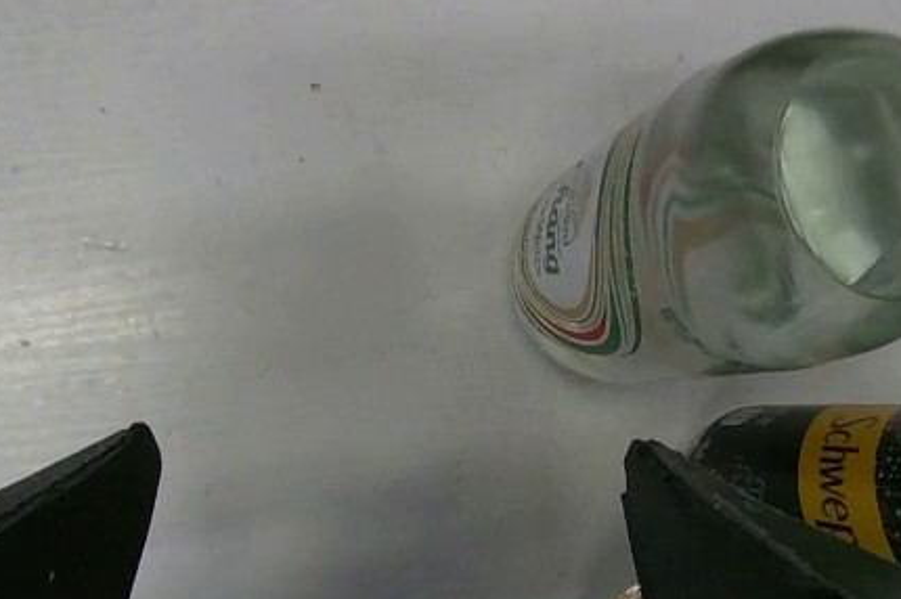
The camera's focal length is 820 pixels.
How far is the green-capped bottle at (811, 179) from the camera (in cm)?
14.5
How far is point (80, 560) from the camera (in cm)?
11.8
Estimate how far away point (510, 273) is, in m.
0.254
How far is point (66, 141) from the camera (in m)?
0.228
